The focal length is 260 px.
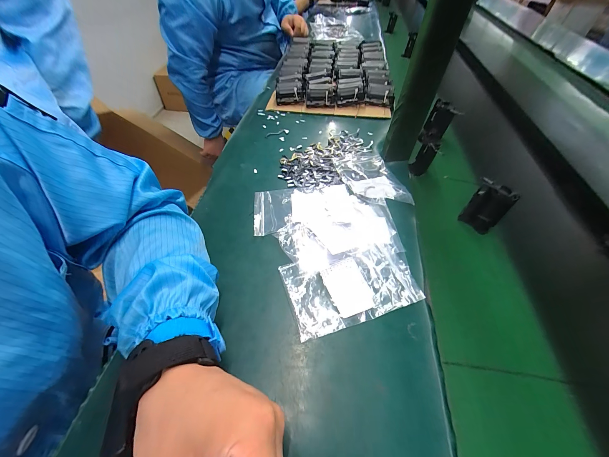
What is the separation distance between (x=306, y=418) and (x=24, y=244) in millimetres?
275

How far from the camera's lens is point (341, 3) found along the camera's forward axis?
3.703 ft

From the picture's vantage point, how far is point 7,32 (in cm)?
54.6

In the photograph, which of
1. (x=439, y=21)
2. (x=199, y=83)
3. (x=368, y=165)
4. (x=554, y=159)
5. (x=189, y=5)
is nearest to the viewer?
(x=439, y=21)

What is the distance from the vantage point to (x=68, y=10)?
0.603m

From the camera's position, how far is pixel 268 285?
1.059 ft

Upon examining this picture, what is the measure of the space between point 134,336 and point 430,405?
0.890 feet

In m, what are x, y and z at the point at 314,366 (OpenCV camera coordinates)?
(0.010, 0.142, 0.265)

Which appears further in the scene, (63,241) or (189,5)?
(189,5)

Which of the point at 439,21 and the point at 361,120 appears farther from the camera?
the point at 361,120

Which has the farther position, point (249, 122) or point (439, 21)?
point (249, 122)

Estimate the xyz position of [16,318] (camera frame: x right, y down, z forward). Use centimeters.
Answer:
(-21.8, 6.9, 19.6)

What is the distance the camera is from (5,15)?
1.757 feet

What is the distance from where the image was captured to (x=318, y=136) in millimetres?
536

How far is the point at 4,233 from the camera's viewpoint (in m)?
0.188

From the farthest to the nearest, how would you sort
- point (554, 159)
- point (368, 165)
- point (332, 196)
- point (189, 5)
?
point (189, 5) → point (554, 159) → point (368, 165) → point (332, 196)

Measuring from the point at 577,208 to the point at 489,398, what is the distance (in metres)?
0.536

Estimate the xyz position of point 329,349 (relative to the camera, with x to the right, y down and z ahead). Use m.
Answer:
(0.027, 0.129, 0.275)

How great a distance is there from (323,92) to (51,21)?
2.058 feet

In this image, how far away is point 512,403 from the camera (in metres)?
0.255

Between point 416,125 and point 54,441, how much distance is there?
589mm

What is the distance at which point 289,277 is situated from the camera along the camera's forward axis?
1.075ft

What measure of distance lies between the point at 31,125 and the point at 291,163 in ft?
1.094
